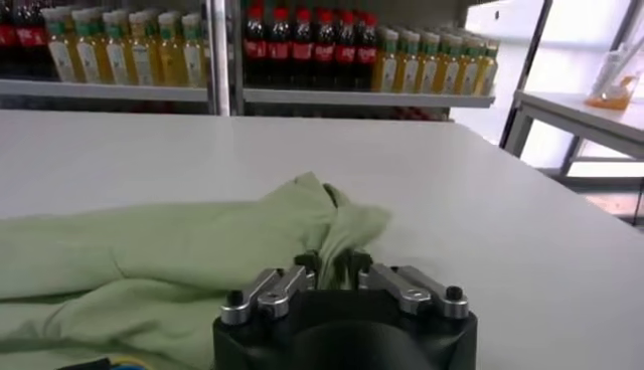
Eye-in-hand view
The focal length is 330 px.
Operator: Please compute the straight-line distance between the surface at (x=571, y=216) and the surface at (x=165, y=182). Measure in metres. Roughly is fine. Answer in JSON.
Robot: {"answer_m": 0.45}
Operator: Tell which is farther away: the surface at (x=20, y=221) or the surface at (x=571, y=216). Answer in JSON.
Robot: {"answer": "surface at (x=571, y=216)"}
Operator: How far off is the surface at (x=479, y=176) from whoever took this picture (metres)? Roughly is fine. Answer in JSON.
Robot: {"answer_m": 0.44}
